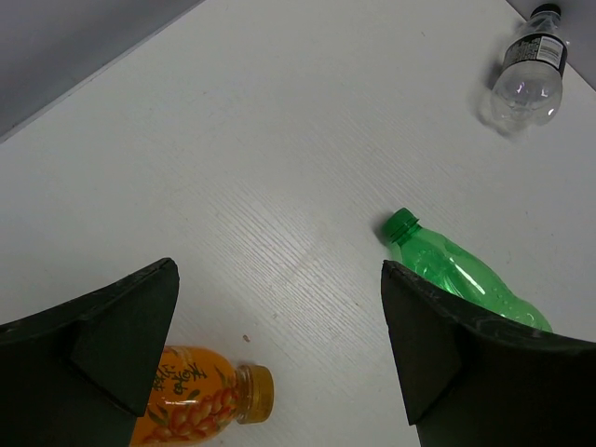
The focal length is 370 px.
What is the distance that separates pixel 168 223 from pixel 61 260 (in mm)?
84

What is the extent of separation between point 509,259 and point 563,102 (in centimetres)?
21.3

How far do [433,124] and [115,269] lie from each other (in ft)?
1.095

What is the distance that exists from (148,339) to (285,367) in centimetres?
20.3

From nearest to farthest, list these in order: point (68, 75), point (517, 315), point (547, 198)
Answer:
point (517, 315) → point (68, 75) → point (547, 198)

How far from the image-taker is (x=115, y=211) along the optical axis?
0.298 m

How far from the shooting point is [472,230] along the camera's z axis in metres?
0.366

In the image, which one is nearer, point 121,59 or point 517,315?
point 517,315

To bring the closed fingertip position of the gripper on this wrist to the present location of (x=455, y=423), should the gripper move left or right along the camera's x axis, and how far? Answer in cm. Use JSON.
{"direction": "right", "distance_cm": 4.2}

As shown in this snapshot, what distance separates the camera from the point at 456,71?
40.1 centimetres

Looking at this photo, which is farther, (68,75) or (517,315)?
(68,75)

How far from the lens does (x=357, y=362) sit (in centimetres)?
31.5

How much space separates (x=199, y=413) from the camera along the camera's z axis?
0.225m

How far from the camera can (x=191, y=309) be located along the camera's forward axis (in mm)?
295

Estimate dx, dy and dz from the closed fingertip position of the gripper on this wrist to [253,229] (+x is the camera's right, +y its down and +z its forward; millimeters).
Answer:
(-27, -15, 169)

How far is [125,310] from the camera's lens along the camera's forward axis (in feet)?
0.337

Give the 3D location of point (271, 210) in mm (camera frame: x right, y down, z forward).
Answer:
(-17, -14, 325)

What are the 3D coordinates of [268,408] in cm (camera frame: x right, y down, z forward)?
(-1.6, 12.9, 25.8)

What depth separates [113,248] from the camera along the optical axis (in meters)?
0.292

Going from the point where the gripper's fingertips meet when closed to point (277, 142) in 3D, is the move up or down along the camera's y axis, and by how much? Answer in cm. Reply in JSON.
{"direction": "up", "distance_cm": 9.5}

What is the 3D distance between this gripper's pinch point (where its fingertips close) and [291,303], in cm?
17.1

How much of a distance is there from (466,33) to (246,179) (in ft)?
1.029

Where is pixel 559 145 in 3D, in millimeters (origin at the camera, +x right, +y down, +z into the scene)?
(306, -93, 411)

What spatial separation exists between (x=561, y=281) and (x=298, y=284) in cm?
28.1

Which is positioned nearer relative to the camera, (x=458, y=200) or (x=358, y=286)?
(x=358, y=286)

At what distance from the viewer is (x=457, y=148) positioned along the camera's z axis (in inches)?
15.00

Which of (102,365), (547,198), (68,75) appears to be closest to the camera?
(102,365)
